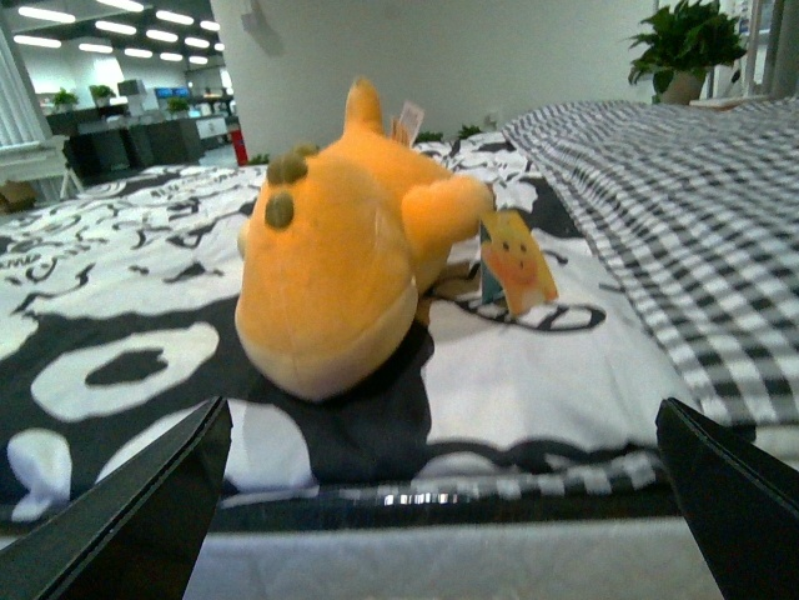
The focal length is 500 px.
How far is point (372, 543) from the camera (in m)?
0.220
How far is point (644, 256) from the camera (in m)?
0.383
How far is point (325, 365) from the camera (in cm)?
24.6
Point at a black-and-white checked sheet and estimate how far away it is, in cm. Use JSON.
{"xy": [681, 194], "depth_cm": 44.5}
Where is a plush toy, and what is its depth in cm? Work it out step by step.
Location: (351, 231)
Opposite edges: (265, 182), (414, 314)
Size in pixels = sqrt((414 - 265)^2 + (314 - 182)^2) = 199 px
Actual size ≈ 10.6 cm
Depth = focal length * actual size / size in pixels = 500 * 10.6 / 199 = 26.6 cm
